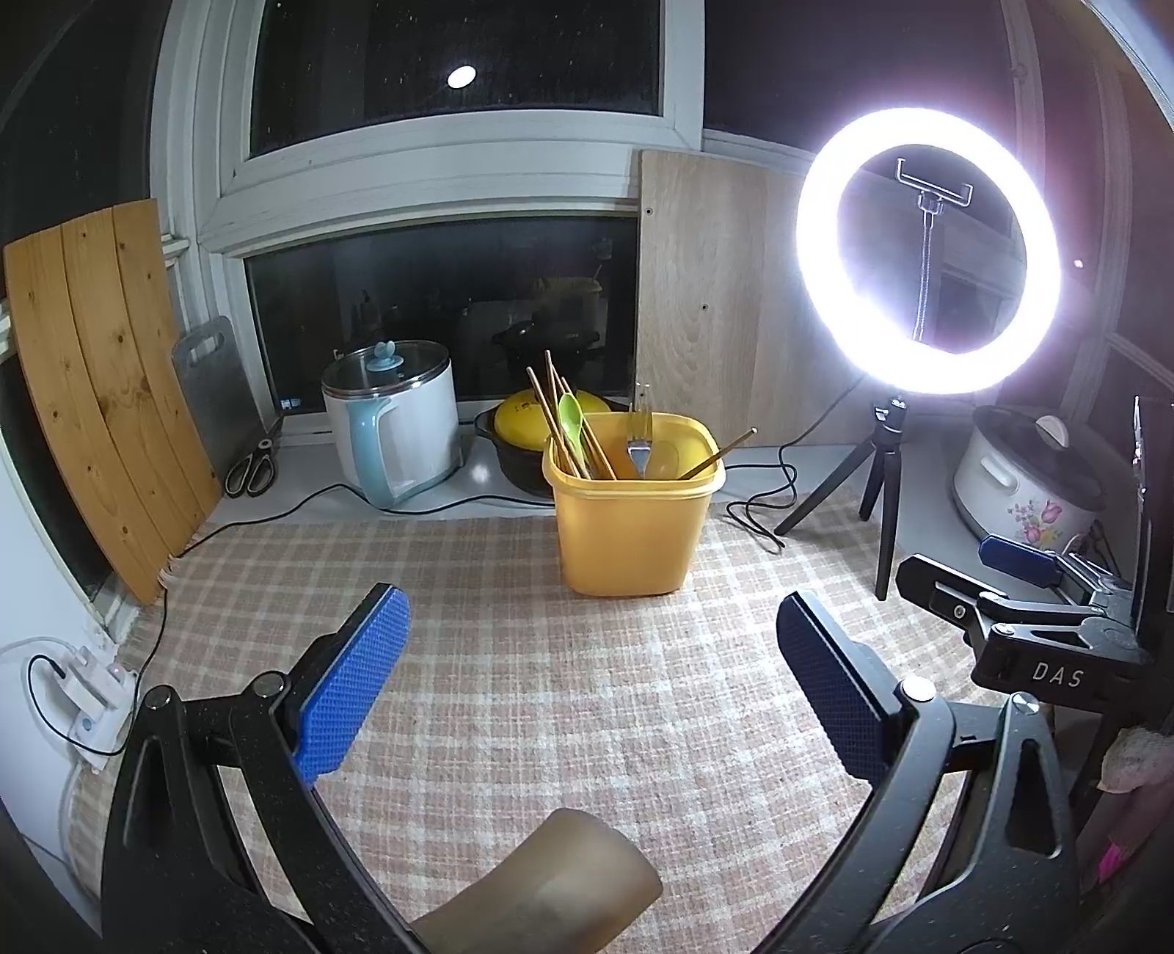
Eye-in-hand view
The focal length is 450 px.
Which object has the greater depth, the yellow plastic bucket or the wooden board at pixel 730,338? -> The wooden board.
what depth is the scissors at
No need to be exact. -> 54cm.
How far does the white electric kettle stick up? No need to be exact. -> 15cm.
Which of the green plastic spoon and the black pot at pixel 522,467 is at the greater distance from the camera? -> The black pot.
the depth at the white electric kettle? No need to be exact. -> 45cm.
